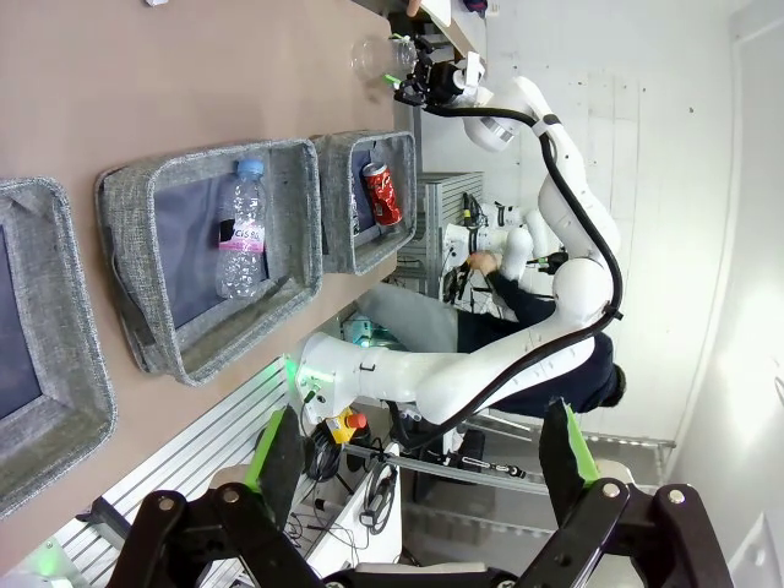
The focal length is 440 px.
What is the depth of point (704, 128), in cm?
255.5
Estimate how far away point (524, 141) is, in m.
3.261
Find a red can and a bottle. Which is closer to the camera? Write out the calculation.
Red can: at (387, 214), depth ≈ 89.0 cm
Bottle: at (240, 245), depth ≈ 49.7 cm
Comparison: 49.7 < 89.0
Answer: bottle
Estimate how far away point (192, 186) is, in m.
0.459
